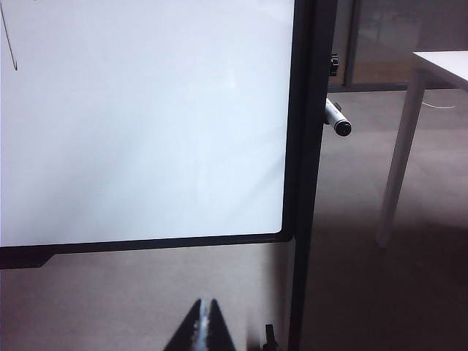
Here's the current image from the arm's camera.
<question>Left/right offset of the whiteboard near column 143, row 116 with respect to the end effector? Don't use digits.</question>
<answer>left by ninety-nine millimetres</answer>
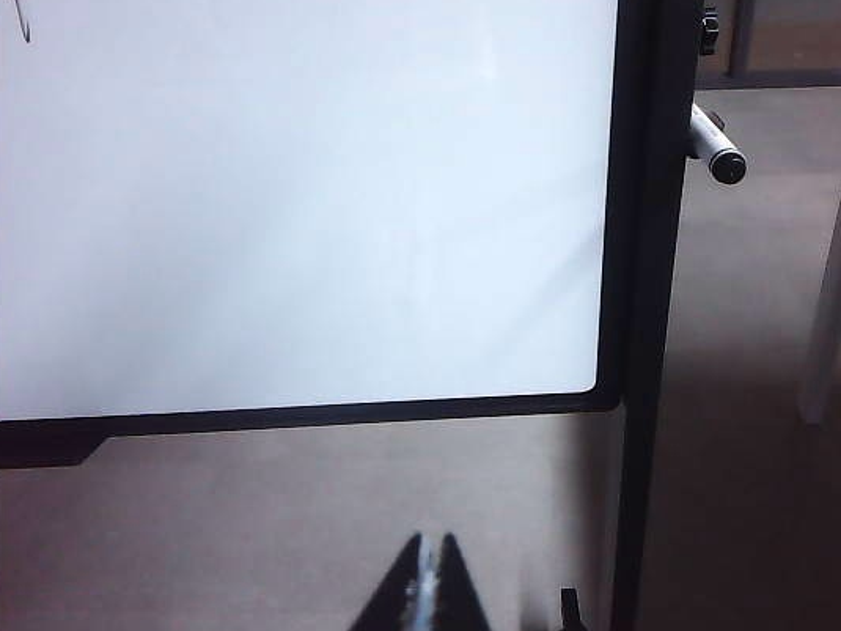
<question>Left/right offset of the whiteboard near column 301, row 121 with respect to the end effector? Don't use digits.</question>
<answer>left by ninety-six millimetres</answer>
